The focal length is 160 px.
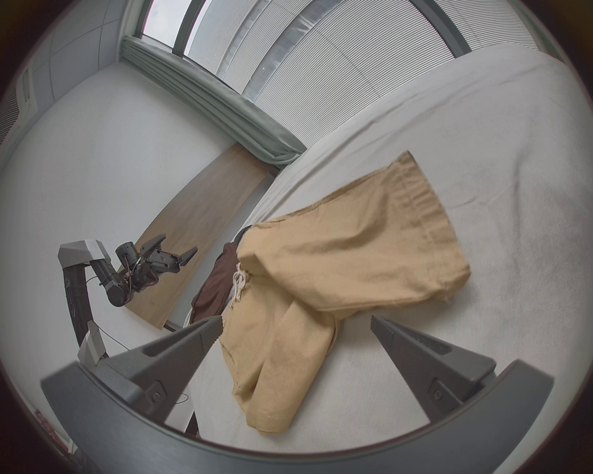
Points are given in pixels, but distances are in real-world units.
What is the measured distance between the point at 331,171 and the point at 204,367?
24.37 inches

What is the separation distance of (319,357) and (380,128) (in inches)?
20.90

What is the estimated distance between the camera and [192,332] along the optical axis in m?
0.06

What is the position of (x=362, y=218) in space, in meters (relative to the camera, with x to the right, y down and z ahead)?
(0.090, -0.025, 0.207)

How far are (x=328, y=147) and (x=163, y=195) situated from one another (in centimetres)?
104.2

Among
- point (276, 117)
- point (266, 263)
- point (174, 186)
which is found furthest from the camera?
point (276, 117)

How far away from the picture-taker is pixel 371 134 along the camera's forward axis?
1.274ft

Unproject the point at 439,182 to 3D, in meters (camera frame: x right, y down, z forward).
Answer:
(0.170, -0.065, 0.143)

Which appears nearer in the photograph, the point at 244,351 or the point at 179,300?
the point at 244,351

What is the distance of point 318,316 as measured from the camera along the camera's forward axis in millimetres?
147

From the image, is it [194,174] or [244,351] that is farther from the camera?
[194,174]

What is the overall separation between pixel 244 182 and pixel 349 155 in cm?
96.4

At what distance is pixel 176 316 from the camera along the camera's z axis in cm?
73.7

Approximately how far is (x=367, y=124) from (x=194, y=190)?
105.6 cm

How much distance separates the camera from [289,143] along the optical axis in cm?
116.1

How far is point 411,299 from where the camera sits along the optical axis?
89mm

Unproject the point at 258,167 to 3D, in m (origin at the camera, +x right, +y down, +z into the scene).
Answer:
(-0.318, -0.589, 1.267)

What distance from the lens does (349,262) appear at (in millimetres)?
159

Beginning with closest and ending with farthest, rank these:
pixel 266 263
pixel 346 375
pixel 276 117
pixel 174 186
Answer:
1. pixel 346 375
2. pixel 266 263
3. pixel 174 186
4. pixel 276 117

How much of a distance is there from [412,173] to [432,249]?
12.7 cm

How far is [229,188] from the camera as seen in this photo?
1.09 metres

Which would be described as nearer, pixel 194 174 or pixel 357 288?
pixel 357 288

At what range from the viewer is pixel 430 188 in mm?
148
